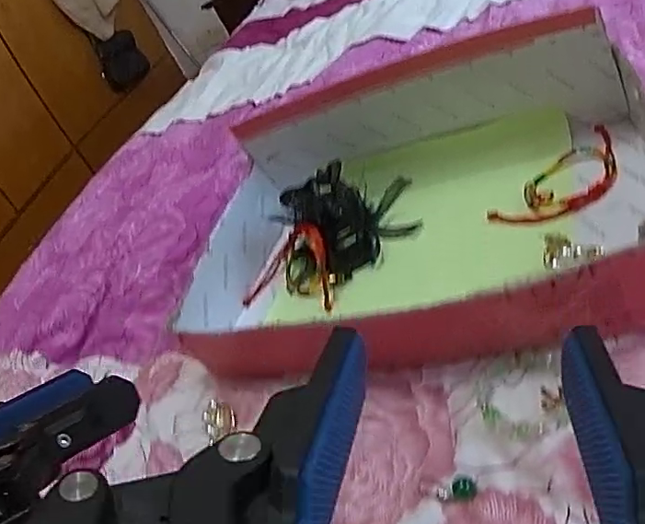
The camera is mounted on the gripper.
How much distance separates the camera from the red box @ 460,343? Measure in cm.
About 24.1 cm from the camera.

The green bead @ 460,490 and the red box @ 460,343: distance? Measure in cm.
Estimated: 6.5 cm.

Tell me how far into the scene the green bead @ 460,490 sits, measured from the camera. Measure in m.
Estimated at 0.211 m.

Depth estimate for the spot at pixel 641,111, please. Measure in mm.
About 257 mm.

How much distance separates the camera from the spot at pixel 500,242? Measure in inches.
The camera is 11.5 in from the spot at pixel 500,242.

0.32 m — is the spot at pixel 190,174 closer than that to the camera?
No.

